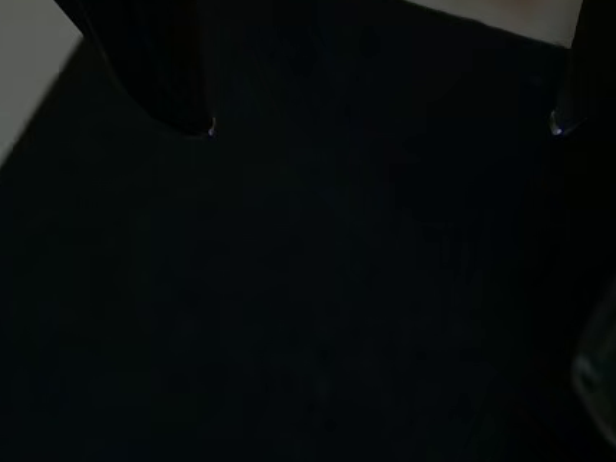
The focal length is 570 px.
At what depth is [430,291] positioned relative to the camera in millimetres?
490

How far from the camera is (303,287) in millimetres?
516

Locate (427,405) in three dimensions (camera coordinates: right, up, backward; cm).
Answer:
(9.6, -14.0, -46.1)

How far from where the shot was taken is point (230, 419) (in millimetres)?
495

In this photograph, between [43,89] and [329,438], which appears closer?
[329,438]

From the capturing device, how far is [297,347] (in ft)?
1.639

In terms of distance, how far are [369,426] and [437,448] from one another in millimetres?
55

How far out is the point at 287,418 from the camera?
1.585 ft

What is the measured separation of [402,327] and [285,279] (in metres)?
0.114

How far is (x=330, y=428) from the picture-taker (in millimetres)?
473

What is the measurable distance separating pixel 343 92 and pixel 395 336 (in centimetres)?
25.8

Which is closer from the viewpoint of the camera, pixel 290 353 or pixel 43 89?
pixel 290 353

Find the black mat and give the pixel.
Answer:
(308, 317)

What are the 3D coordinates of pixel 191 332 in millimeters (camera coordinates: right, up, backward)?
(-105, -91, -526)

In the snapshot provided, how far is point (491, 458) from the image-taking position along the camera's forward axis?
437 mm

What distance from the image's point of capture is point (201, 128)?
11.1 centimetres

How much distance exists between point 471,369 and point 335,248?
0.156 metres
